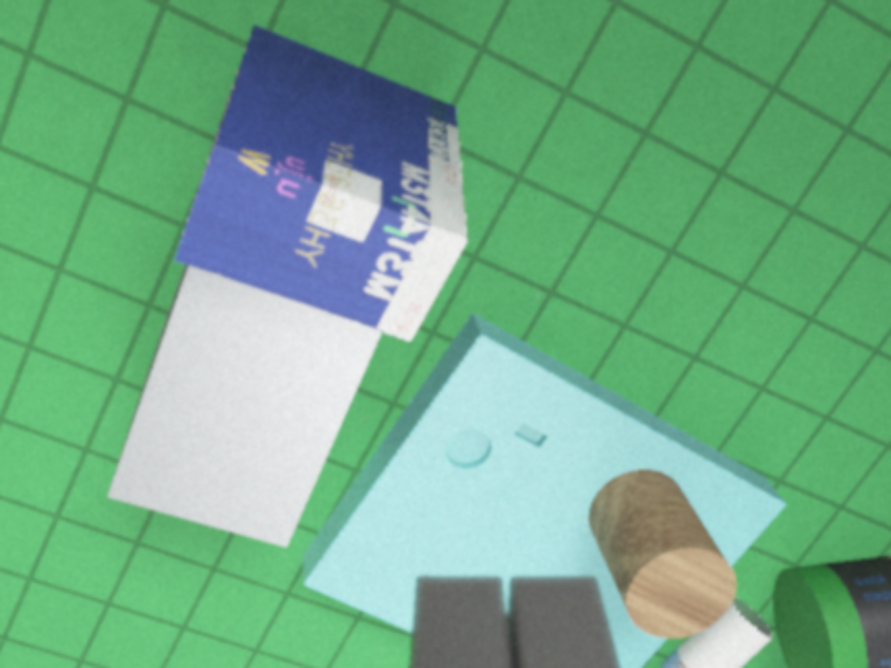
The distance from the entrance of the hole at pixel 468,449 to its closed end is 0.5 centimetres.
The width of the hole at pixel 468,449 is 2.0 centimetres.
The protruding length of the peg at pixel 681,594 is 5.6 centimetres.
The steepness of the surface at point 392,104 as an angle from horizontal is 75°.
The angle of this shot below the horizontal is 64°.
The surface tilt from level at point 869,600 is 65°.
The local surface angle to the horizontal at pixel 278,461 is 0°.
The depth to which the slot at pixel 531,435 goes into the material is 0.5 centimetres.
